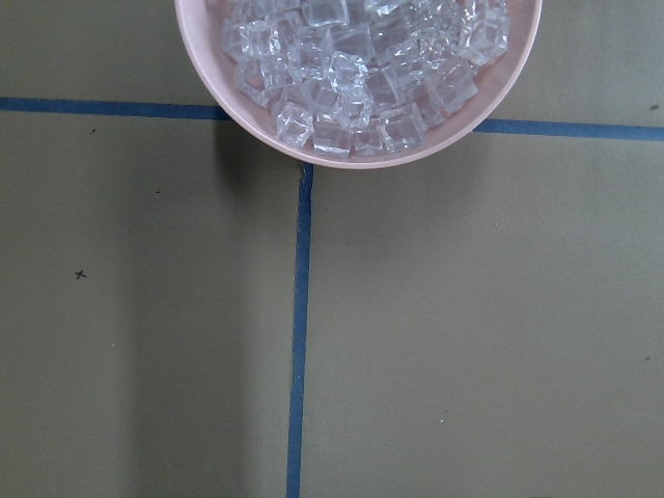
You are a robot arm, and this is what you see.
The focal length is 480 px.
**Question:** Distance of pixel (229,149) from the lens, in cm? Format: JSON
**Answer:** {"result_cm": 36.3}

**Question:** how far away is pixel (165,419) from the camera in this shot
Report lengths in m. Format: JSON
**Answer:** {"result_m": 0.372}

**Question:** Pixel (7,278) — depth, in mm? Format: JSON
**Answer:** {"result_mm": 364}

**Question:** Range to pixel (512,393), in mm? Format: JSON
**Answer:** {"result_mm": 379}

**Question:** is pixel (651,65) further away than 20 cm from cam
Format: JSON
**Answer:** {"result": true}

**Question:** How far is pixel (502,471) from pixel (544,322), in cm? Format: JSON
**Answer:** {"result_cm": 12.4}

